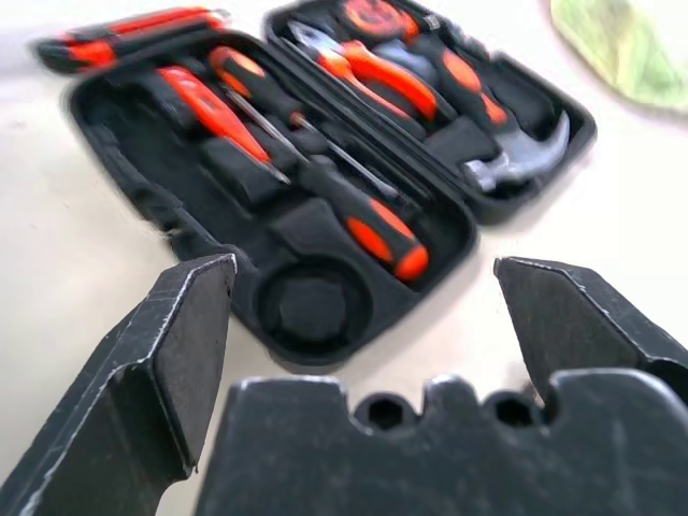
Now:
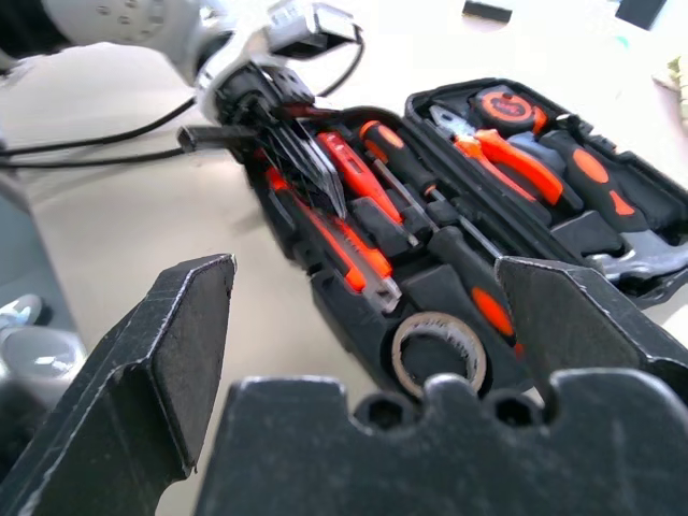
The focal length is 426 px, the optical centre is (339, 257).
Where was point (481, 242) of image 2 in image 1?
[355, 169]
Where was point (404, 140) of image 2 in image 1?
[263, 65]
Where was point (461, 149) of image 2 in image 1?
[327, 70]
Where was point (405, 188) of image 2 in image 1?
[268, 120]
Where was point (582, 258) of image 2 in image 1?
[457, 169]
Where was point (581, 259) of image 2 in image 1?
[457, 171]
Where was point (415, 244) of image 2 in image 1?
[283, 181]
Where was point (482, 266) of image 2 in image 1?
[357, 194]
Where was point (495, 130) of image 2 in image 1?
[360, 43]
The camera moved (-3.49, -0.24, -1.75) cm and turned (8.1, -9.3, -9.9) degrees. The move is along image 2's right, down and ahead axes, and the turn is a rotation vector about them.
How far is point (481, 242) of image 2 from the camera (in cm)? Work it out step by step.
Same point in image 1: (355, 169)
Lens distortion: small
Corrected for the turn = (355, 169) rotated by (-8.1, 9.3, 9.9) degrees = (434, 239)
Disparity in x = 434 - 481 = -47 px
Pixels from centre = 434 - 339 = 95 px
Depth = (focal length · move right - pixels from centre · move ahead) / disparity = (426 · (-3.49) - 95 · (-1.75)) / (-47) = (-1486.74 - (-166.25)) / (-47) = -1320.49 / (-47) = 28.1 cm
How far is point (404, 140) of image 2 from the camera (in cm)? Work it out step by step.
Same point in image 1: (263, 65)
Lens distortion: small
Corrected for the turn = (263, 65) rotated by (-8.1, 9.3, 9.9) degrees = (362, 131)
Disparity in x = 362 - 404 = -42 px
Pixels from centre = 362 - 339 = 23 px
Depth = (focal length · move right - pixels from centre · move ahead) / disparity = (426 · (-3.49) - 23 · (-1.75)) / (-42) = (-1486.74 - (-40.25)) / (-42) = -1446.49 / (-42) = 34.4 cm
